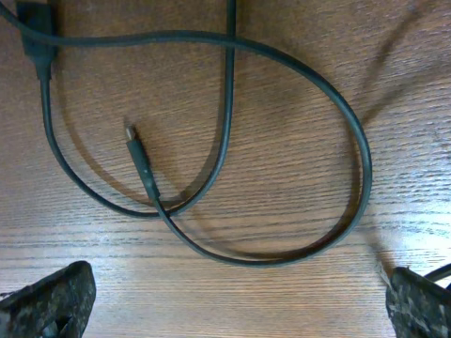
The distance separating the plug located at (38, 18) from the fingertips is 160 mm.
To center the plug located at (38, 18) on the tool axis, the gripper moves 103 mm to the left and 77 mm up.
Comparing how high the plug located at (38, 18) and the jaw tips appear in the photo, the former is higher.
